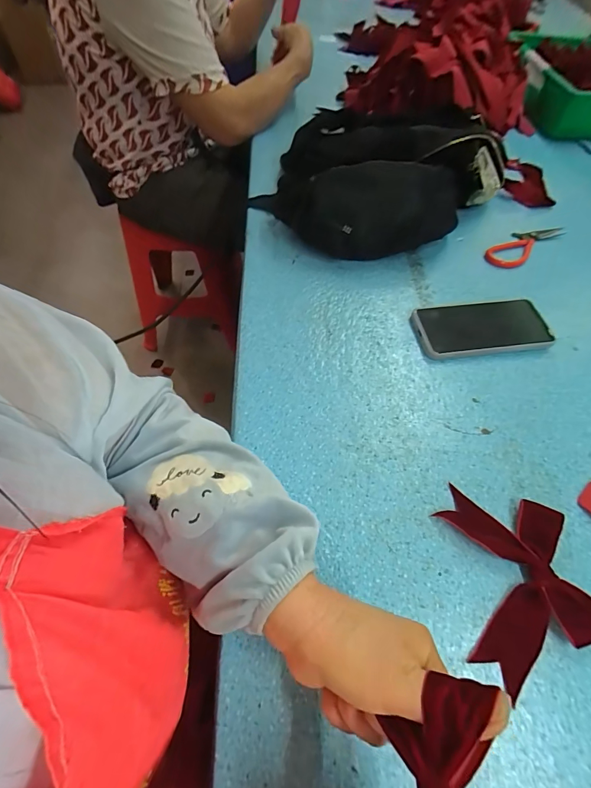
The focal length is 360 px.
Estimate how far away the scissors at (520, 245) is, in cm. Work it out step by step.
Edges: (493, 266), (559, 227)
True size parallel to the image plane ~ 12.0 cm
Apparent size = sqrt((559 - 493)**2 + (266 - 227)**2) = 77 px
Distance from the camera = focal length * true size / apparent size = 360 * 12.0 / 77 = 56.1 cm
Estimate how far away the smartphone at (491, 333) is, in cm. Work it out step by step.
Edges: (416, 336), (544, 321)
True size parallel to the image plane ~ 16.3 cm
Apparent size = sqrt((544 - 416)**2 + (336 - 321)**2) = 129 px
Distance from the camera = focal length * true size / apparent size = 360 * 16.3 / 129 = 45.5 cm
